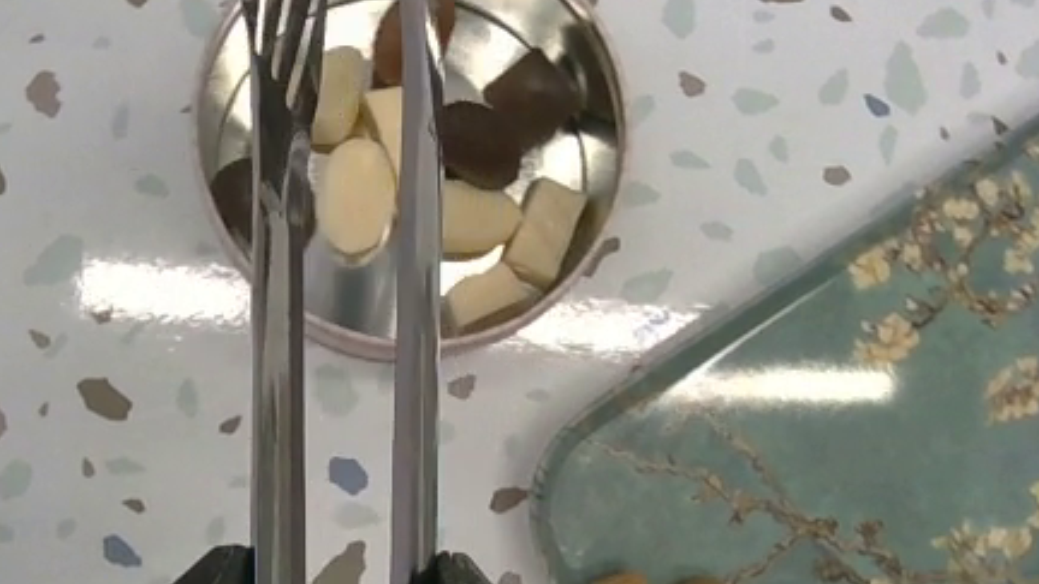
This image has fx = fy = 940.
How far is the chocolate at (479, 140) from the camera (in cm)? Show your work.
Physical span ≈ 2.8 cm
Opposite edges: (479, 104), (479, 186)
Span in pixels = 186 − 104 = 82 px
Depth = focal length × physical span / span in pixels = 940 × 2.8 / 82 = 32.1 cm
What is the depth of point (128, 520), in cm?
33.8
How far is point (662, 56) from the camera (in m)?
0.35
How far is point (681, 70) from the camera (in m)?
0.35
